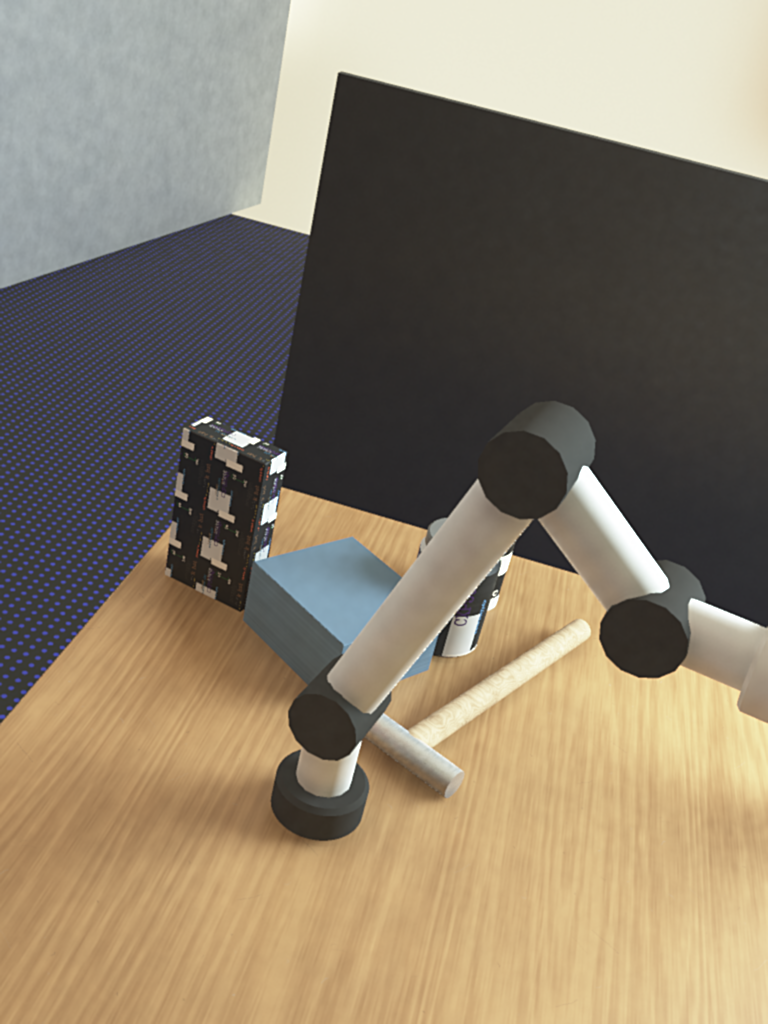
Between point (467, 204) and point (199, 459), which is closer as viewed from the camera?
point (199, 459)

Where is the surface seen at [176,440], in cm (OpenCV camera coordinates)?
(-64.3, -22.2, 337.4)

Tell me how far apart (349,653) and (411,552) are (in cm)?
48.0

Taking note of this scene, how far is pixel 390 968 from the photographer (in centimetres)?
76.9

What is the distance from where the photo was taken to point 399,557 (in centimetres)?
125.3

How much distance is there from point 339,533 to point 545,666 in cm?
30.4

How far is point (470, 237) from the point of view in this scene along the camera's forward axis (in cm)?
145.8

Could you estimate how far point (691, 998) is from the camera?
2.625 ft

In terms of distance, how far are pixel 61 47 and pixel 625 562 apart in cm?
394.3

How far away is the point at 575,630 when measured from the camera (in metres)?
1.150

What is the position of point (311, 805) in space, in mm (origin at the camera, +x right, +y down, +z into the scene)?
(-56, 227, 841)

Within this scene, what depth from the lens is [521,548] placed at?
1649mm

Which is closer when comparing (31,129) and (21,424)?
(21,424)

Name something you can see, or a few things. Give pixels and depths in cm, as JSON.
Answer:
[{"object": "box", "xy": [223, 509], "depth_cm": 105.9}]

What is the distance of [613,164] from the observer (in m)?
1.378

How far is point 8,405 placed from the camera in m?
3.347

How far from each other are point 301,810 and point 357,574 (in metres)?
0.287

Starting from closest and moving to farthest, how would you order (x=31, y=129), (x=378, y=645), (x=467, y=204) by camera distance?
(x=378, y=645) < (x=467, y=204) < (x=31, y=129)
